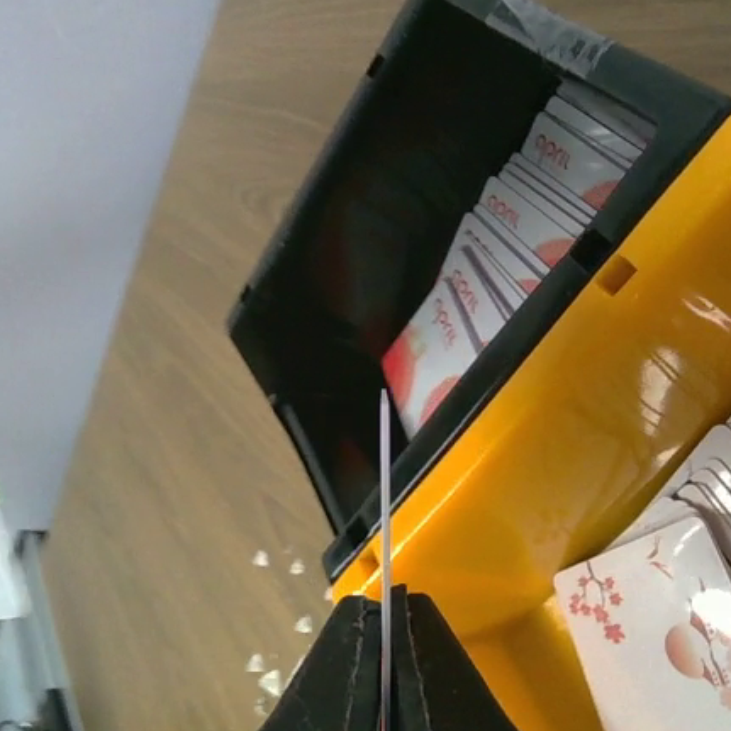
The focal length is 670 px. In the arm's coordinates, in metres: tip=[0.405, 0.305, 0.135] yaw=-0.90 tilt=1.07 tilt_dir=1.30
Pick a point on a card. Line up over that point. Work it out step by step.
Card: at (555, 150)
Where the gripper would land: (693, 626)
Gap right in the picture ≈ -0.020 m
Gap up in the picture ≈ 0.150 m
Picture right, in the arm's axes = (cos(yaw), sin(yaw)) = (cos(-0.90), sin(-0.90)) = (0.622, -0.783)
Picture up, in the arm's axes = (-sin(yaw), cos(yaw)) = (0.783, 0.622)
Move = gap right × picture right + gap up × picture up = -0.020 × (0.622, -0.783) + 0.150 × (0.783, 0.622) = (0.105, 0.109) m
Target = tip + move = (0.405, 0.305) + (0.105, 0.109) = (0.510, 0.414) m
Distance to move = √(0.105² + 0.109²) = 0.151 m
Lined up already (within 0.02 m)? 0.151 ≥ 0.02, so no
